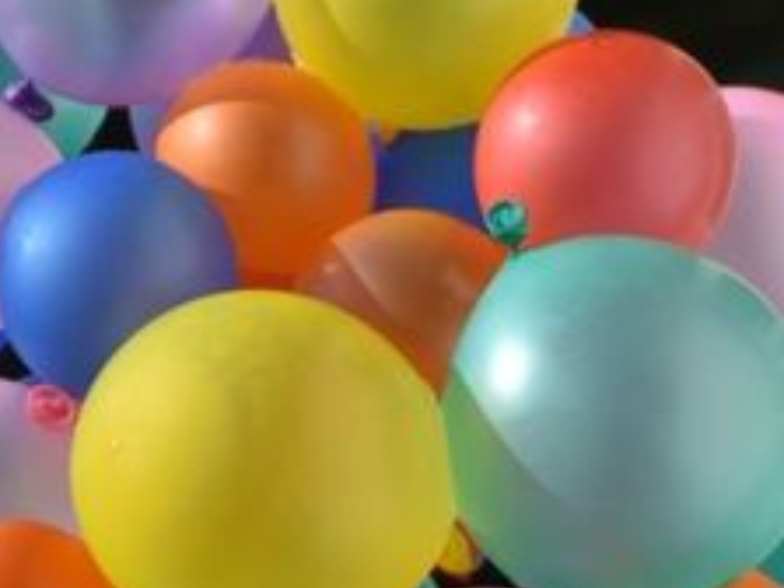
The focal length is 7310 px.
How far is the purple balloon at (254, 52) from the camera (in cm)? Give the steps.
Edge pixels: (133, 143), (281, 34)
Real size ≈ 9.7 cm
Size in the image = sqrt((281 - 133)^2 + (143 - 34)^2) = 184 px
Distance = focal length * real size / size in the image = 7310 * 9.7 / 184 = 385.4 cm
